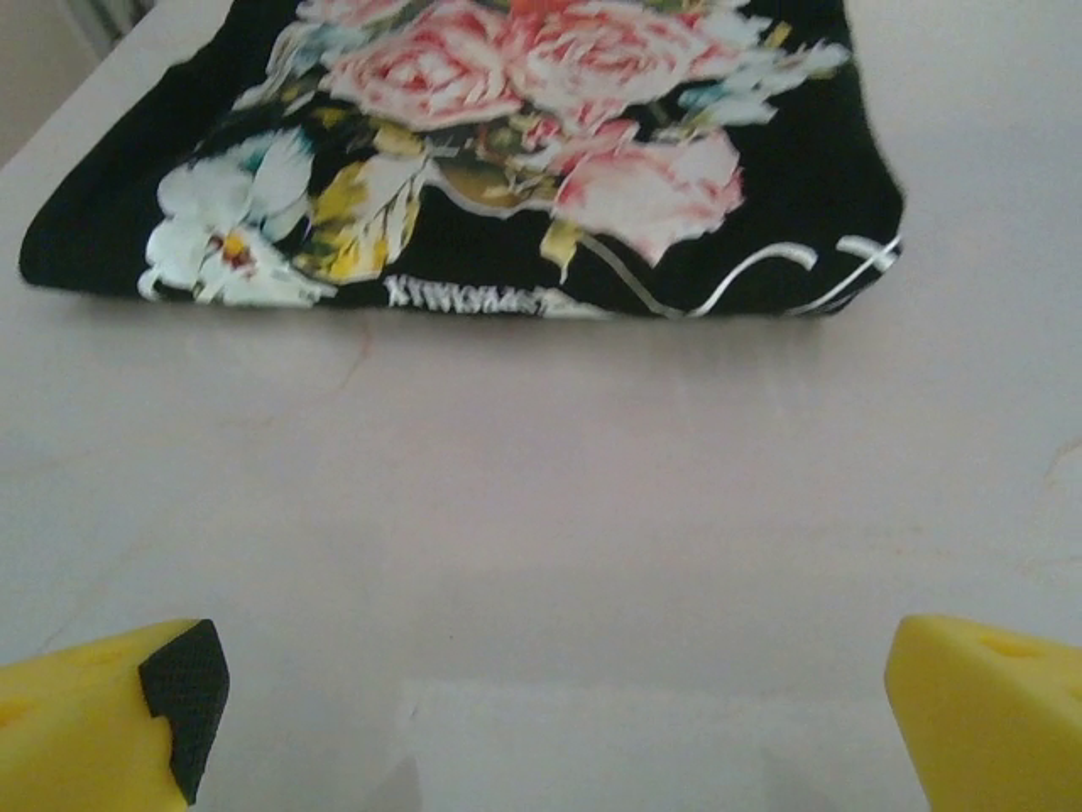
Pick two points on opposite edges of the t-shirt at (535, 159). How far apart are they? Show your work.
Actual size ≈ 23.7 cm
Endpoints: (81, 159), (883, 159)
Size in the image = 883 − 81 = 802 px
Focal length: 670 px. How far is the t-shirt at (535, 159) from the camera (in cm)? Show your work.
Depth = focal length × actual size / size in the image = 670 × 23.7 / 802 = 19.8 cm
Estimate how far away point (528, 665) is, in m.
0.14
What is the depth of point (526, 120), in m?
0.19
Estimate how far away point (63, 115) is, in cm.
29.9
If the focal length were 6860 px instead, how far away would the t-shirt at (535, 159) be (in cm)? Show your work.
Depth = focal length × actual size / size in the image = 6860 × 23.7 / 802 = 202.7 cm
